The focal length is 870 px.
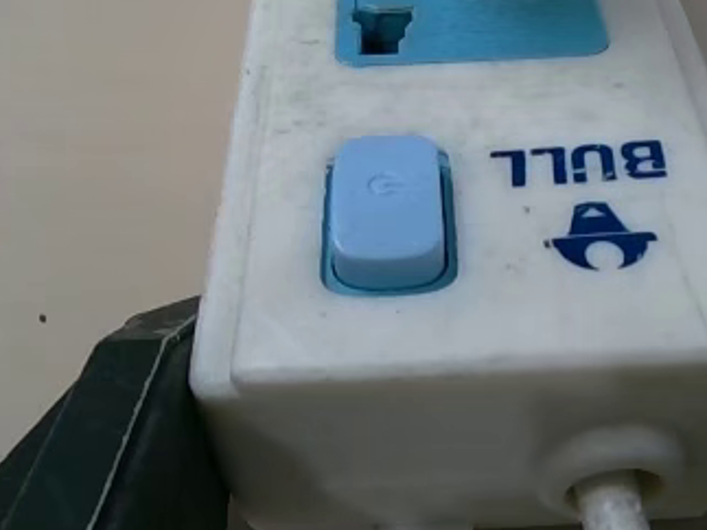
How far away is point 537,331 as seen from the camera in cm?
7.2

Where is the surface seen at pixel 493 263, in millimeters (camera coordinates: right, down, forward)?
(13, 0, 77)

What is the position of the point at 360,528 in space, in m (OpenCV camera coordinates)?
(0.001, 0.027, 0.088)

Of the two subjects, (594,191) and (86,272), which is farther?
(86,272)

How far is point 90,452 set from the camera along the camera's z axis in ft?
0.22

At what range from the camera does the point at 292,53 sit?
0.331 ft

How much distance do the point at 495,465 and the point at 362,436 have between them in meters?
0.01

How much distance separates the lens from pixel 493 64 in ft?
0.31

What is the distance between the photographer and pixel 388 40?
0.346 ft

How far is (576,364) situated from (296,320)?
0.079 feet

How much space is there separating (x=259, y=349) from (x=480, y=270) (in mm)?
21

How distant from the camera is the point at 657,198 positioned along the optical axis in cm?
8.0

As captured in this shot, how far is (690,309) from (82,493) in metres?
0.05

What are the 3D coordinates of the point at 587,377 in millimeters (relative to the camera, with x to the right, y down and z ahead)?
(20, 9, 71)

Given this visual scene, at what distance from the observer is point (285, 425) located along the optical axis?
3.00 inches

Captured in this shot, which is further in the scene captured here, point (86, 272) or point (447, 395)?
point (86, 272)

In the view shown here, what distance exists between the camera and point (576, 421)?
75 millimetres

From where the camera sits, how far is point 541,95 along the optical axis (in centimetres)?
9.1

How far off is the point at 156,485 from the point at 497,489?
1.30 inches
